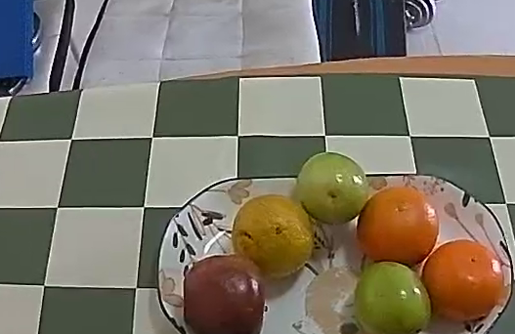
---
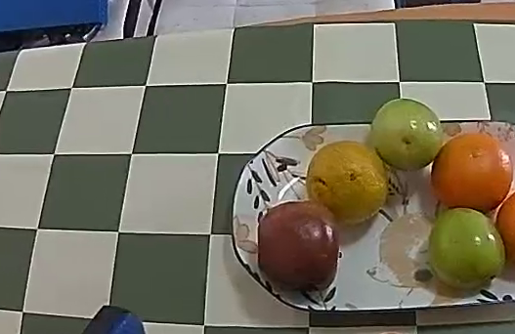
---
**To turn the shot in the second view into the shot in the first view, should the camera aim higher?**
Yes.

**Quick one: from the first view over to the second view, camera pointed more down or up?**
Down.

